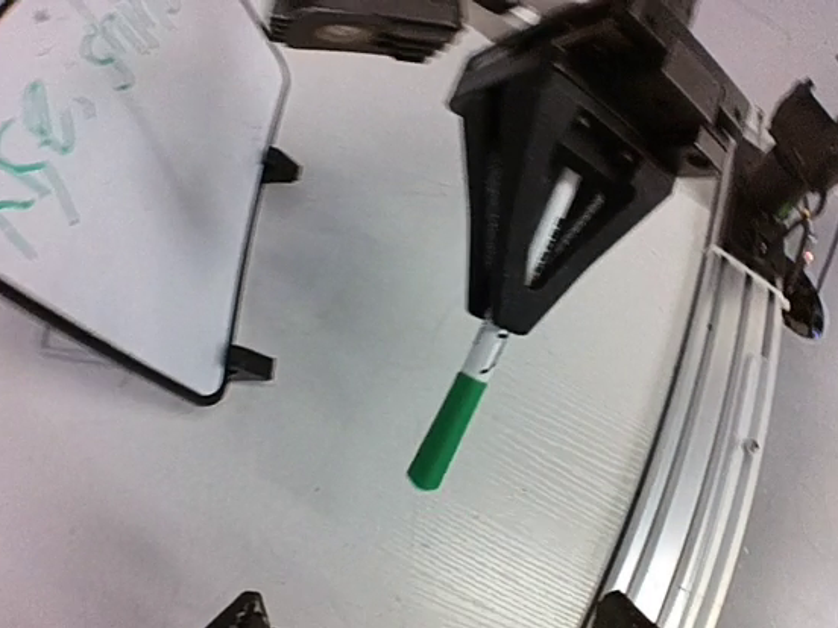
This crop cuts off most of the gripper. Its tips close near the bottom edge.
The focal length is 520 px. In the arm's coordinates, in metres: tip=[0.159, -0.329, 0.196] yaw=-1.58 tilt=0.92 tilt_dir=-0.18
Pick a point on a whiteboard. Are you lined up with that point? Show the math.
Whiteboard: at (122, 117)
Going straight down, the gripper lands at: (363, 597)
Offset right in the image ≈ -0.138 m
Offset up in the image ≈ 0.187 m
Image right, in the arm's axes = (cos(yaw), sin(yaw)) = (cos(-1.58), sin(-1.58)) = (-0.009, -1.000)
Image up, in the arm's axes = (-sin(yaw), cos(yaw)) = (1.000, -0.009)
Move = offset right · image right + offset up · image up = -0.138 · (-0.009, -1.000) + 0.187 · (1.000, -0.009) = (0.188, 0.136) m
Target = tip + move = (0.159, -0.329) + (0.188, 0.136) = (0.347, -0.193) m
Length of the move = √(0.188² + 0.136²) = 0.232 m
Lined up (within 0.02 m)? 0.232 ≥ 0.02, so no
